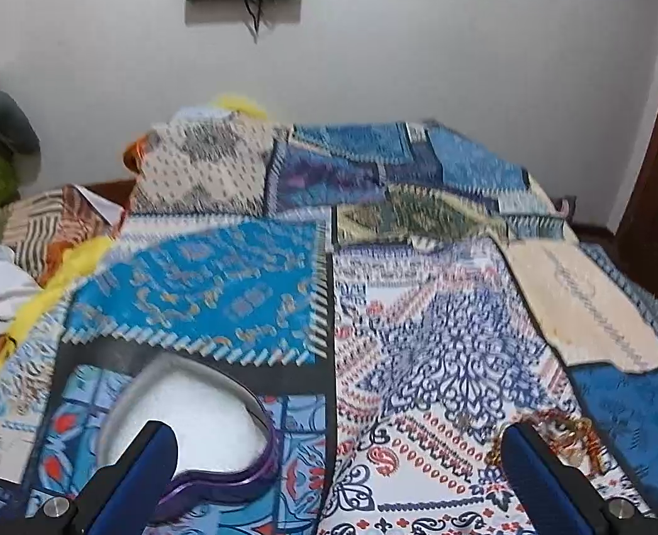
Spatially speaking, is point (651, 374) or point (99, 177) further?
point (99, 177)

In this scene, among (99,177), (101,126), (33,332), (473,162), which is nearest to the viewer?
(33,332)

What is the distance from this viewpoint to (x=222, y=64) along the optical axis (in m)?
1.259

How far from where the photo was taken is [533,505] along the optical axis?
75mm

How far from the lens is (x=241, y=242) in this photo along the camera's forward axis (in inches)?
16.31

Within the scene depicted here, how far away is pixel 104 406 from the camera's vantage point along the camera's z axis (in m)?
0.214

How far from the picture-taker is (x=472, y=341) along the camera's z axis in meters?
0.232

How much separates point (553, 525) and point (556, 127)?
1.930 metres

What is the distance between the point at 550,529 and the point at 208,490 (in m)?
0.163

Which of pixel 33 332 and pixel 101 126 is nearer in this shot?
pixel 33 332

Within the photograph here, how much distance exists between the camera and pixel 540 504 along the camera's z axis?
0.072m

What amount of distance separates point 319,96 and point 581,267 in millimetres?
1238

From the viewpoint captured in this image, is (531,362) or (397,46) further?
(397,46)

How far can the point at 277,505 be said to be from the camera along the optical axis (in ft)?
0.577

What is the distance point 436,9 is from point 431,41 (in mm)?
141

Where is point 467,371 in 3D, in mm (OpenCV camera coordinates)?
(82, 60, 212)

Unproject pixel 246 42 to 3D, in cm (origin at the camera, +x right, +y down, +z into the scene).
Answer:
(-30.1, -83.2, 122.5)

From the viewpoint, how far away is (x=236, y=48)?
1.233 metres

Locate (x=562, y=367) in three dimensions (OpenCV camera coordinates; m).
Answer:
(0.156, 0.063, 0.219)

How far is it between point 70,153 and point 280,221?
1380 millimetres

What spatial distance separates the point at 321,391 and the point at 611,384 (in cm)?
20.2

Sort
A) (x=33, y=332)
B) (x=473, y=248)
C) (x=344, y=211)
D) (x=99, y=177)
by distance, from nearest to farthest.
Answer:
1. (x=33, y=332)
2. (x=473, y=248)
3. (x=344, y=211)
4. (x=99, y=177)

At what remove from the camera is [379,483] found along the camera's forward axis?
0.521 feet
